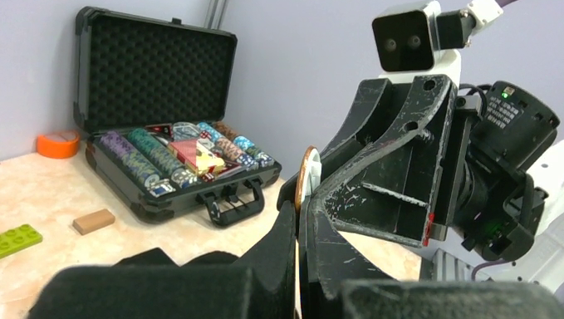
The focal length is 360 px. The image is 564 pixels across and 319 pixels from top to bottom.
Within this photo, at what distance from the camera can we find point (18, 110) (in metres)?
0.59

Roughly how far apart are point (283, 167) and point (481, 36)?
0.52 m

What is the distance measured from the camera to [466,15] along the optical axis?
0.726ft

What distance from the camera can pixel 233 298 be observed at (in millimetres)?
33

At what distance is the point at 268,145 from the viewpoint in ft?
2.97

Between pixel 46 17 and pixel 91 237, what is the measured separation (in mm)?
338

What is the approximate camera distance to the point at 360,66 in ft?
2.50

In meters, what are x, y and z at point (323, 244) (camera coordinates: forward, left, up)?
(0.096, -0.011, -0.023)

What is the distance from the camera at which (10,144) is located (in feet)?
1.99

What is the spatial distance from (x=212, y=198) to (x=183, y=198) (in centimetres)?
5.7

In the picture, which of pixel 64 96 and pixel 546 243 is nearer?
pixel 546 243

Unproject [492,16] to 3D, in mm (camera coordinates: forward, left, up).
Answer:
(226, -139, 94)

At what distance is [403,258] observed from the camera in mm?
752

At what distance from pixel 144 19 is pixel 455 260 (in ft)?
2.69

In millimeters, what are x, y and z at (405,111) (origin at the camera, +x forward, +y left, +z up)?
(202, -71, 27)

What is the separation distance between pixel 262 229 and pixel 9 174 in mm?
415

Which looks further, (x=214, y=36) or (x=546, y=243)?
(x=214, y=36)

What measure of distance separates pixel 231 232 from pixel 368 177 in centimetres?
49.2

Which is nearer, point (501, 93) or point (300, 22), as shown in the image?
point (501, 93)

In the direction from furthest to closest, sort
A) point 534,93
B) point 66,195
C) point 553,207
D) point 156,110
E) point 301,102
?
point 301,102 > point 156,110 > point 534,93 > point 66,195 > point 553,207

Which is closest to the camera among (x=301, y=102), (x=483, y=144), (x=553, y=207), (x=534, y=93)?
(x=483, y=144)

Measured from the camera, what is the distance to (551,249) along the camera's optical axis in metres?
0.43

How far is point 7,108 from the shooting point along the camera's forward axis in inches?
22.71
